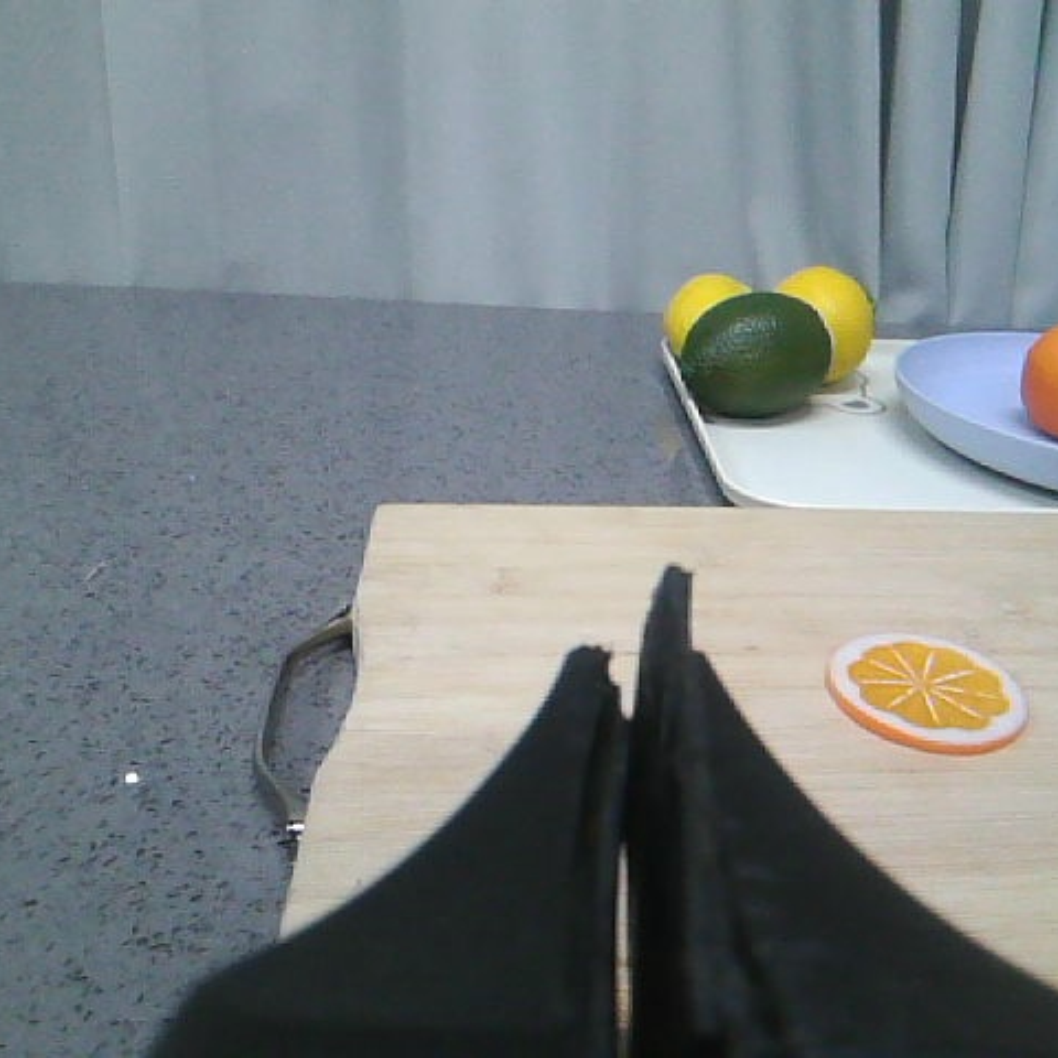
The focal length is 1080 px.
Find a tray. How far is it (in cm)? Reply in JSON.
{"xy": [794, 461], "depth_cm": 52.7}
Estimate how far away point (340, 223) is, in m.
0.721
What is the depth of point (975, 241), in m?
0.797
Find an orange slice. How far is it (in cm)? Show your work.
Pixel: (933, 695)
Edge pixels: (830, 665), (1025, 721)
Size in the image = √((1025 - 830)² + (721 - 665)²) = 203 px
Physical size ≈ 5.6 cm
Distance = focal length · physical size / size in the image = 1080 · 5.6 / 203 = 29.8 cm
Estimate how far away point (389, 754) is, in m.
0.277
